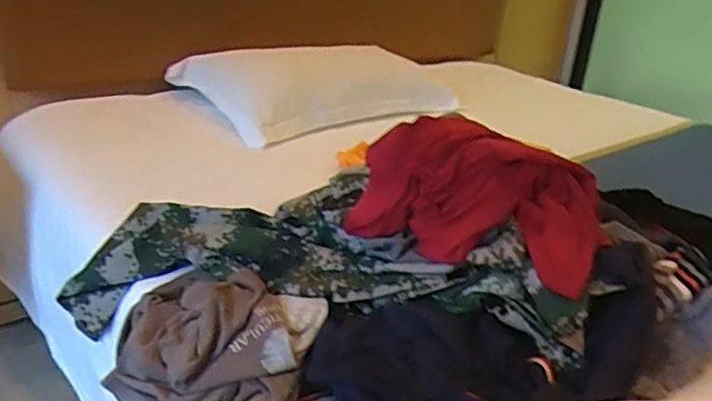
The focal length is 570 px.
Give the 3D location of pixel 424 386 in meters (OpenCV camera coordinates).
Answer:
(0.066, 0.177, 0.546)

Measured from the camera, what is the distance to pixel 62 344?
132.3cm

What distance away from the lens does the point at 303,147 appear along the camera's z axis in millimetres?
1400

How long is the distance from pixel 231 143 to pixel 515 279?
0.841 meters

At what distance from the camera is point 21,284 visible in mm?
1383

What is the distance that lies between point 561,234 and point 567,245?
0.049ft

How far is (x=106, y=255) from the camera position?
0.818 meters

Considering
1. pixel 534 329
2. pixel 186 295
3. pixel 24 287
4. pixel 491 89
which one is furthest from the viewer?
pixel 491 89

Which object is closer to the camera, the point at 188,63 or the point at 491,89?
the point at 188,63

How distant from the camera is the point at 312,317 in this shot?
637 mm

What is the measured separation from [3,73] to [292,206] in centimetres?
118.6

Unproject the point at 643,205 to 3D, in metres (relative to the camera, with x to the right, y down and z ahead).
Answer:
(0.453, 0.008, 0.904)

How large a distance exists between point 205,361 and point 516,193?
382mm

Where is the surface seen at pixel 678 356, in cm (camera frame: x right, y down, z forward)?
(36.0, 17.4, 64.1)

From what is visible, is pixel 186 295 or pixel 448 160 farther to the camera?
pixel 186 295

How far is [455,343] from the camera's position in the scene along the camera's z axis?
1.874ft

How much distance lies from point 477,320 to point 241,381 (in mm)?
252

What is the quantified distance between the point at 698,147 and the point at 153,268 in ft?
4.640

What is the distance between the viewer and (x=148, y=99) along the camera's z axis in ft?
4.780

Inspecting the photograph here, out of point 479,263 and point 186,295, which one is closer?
point 479,263

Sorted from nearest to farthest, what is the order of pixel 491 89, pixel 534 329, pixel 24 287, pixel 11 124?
pixel 534 329
pixel 11 124
pixel 24 287
pixel 491 89

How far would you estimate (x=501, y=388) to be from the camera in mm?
546

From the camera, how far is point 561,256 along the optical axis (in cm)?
59.4
